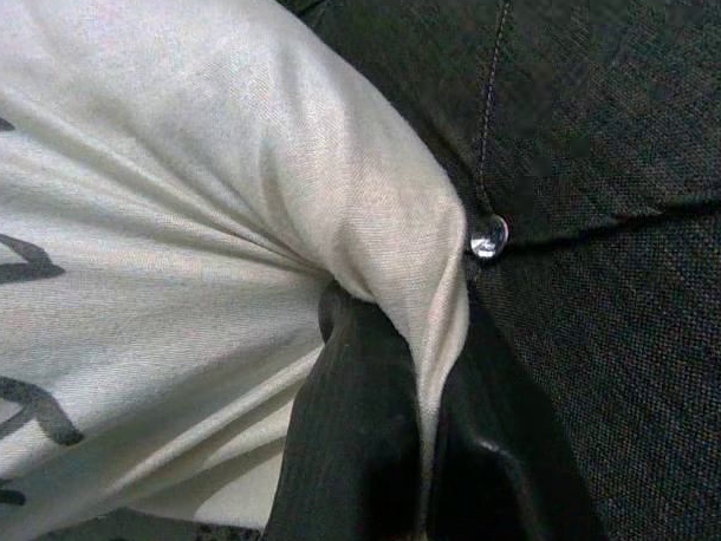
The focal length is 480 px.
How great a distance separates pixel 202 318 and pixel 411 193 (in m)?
0.047

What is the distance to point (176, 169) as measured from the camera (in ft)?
0.295

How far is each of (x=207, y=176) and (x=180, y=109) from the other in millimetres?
12

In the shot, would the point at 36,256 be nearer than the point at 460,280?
No

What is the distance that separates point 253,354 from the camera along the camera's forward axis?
0.306 feet

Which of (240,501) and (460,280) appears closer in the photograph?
(460,280)

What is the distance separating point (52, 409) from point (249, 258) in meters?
0.041

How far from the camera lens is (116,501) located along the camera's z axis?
9.5 centimetres

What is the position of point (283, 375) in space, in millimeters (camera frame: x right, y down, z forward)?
(-16, 21, 97)

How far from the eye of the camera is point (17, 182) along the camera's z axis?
95 mm

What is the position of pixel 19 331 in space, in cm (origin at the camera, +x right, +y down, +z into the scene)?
(-5.8, 1.0, 8.3)

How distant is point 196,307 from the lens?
90 millimetres

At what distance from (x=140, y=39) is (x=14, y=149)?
0.117ft

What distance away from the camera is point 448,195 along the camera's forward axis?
7.0cm

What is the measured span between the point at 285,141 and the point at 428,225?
27mm

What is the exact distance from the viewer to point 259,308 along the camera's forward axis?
9.3cm

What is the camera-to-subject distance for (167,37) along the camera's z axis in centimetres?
8.5

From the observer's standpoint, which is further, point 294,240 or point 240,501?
point 240,501

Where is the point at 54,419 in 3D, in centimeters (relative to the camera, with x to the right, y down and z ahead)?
(-5.0, 2.5, 8.0)

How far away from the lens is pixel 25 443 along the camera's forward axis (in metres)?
0.079
